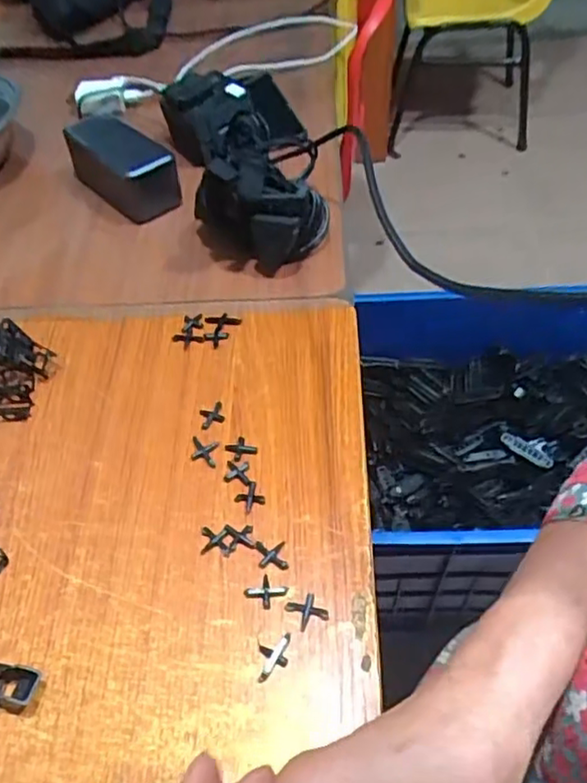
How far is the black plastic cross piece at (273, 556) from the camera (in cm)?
38.1
